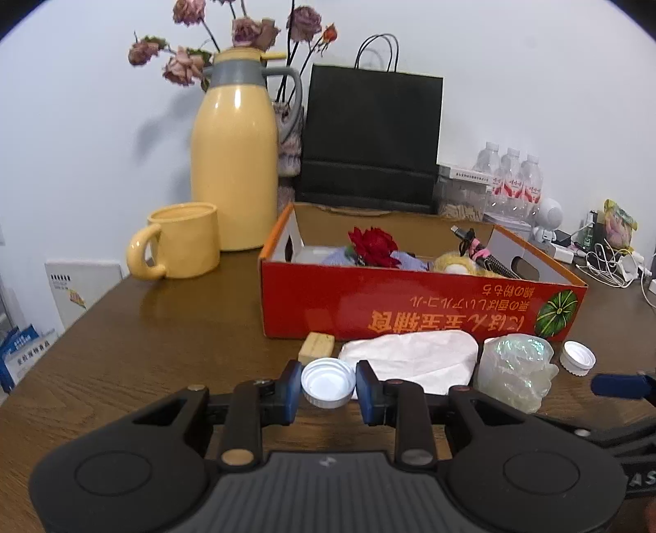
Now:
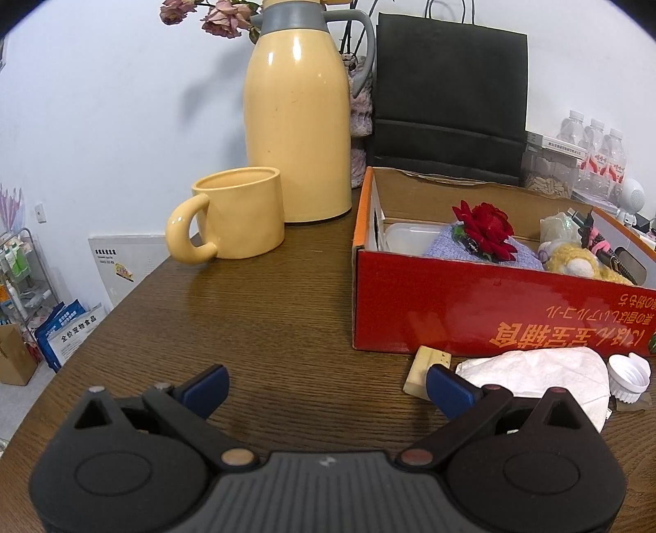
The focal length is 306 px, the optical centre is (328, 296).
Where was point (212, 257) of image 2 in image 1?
[162, 276]
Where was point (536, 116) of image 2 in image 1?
[454, 149]
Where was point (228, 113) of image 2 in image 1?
[177, 151]
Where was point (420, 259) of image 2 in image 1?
[302, 265]
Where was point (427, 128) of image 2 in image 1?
[347, 167]
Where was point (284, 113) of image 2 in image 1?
[222, 158]
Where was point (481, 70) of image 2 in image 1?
[398, 113]
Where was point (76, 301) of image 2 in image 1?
[30, 327]
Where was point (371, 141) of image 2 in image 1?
[299, 179]
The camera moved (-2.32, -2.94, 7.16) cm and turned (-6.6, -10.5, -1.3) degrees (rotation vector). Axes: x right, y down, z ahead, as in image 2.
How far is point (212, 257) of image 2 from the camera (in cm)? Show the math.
Same point in image 1: (162, 276)
Lens distortion: too large to triangulate
Depth by eye ≈ 29.9 cm
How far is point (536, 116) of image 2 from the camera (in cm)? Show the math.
Same point in image 1: (454, 149)
Lens distortion: too large to triangulate
Depth by eye ≈ 43.2 cm
